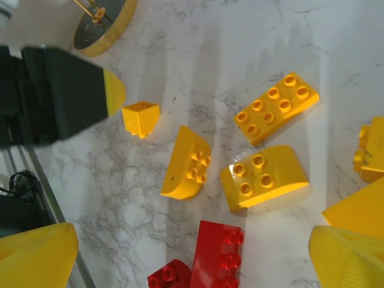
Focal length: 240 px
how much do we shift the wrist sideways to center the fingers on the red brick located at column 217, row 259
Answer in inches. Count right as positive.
+0.6

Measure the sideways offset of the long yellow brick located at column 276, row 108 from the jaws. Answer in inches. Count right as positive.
+2.6

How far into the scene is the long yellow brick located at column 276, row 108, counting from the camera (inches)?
7.6

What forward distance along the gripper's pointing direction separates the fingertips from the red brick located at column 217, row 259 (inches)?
1.6

